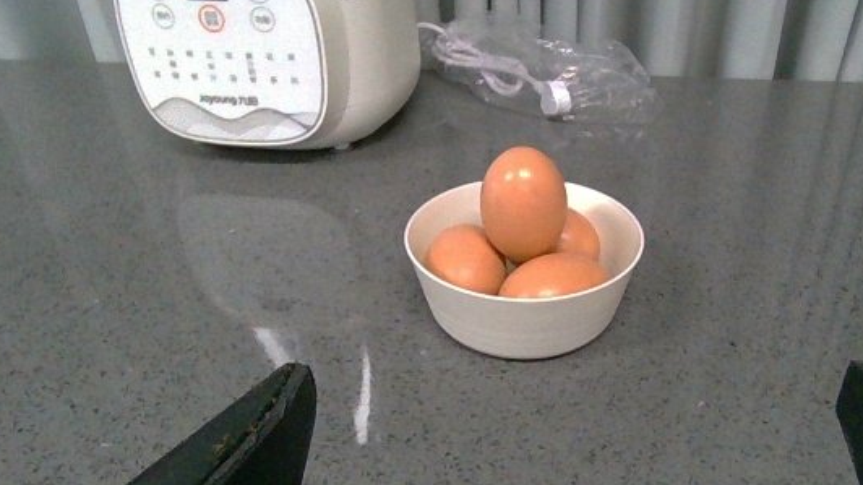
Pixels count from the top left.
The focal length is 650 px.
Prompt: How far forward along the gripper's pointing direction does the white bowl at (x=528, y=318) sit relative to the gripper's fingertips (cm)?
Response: about 15.1 cm

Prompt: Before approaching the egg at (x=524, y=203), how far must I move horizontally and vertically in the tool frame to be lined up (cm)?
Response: 0.3 cm left, 6.9 cm down

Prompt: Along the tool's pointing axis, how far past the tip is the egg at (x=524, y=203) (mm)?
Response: about 196 mm

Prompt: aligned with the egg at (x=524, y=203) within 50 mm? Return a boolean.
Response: false

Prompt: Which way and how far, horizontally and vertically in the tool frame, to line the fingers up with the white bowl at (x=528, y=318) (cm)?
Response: 0.2 cm left, 10.3 cm down

